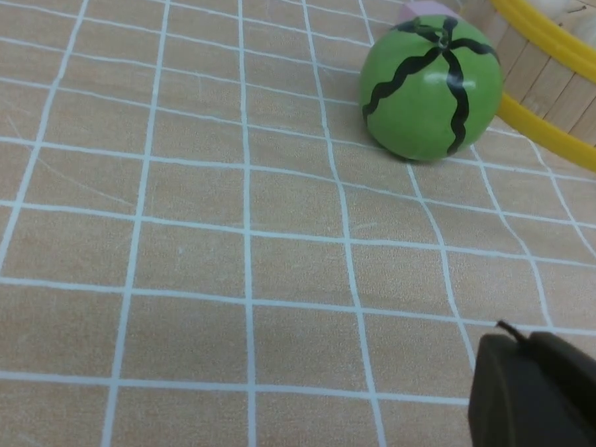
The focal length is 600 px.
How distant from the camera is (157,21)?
37.3cm

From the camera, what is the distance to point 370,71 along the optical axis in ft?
1.03

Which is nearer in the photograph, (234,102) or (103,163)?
(103,163)

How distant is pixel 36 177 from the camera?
26.0 cm

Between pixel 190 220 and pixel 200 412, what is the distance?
0.09 metres

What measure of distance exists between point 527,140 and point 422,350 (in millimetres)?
204

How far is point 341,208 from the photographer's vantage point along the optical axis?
298 mm

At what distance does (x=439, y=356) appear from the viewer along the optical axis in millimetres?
254

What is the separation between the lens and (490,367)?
107 millimetres

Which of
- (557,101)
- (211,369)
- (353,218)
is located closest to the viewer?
(211,369)

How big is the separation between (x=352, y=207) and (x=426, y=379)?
3.71 inches

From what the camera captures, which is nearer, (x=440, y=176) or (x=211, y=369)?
(x=211, y=369)

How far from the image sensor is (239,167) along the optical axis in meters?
0.30

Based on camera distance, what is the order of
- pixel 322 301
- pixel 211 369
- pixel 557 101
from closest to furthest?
pixel 211 369 → pixel 322 301 → pixel 557 101

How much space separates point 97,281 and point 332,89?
0.666 ft

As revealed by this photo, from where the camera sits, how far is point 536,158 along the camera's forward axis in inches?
15.10

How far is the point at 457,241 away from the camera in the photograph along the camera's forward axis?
1.000 feet

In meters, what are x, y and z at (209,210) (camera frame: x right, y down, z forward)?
(-0.041, -0.006, 0.275)

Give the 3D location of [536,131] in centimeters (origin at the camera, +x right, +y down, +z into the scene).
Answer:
(15.4, -6.0, 39.2)

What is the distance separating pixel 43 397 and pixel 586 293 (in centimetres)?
25.4

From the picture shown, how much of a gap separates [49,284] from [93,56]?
156 mm

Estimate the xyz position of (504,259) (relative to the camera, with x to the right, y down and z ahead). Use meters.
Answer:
(0.104, 0.018, 0.305)

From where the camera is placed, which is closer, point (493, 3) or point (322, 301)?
point (322, 301)
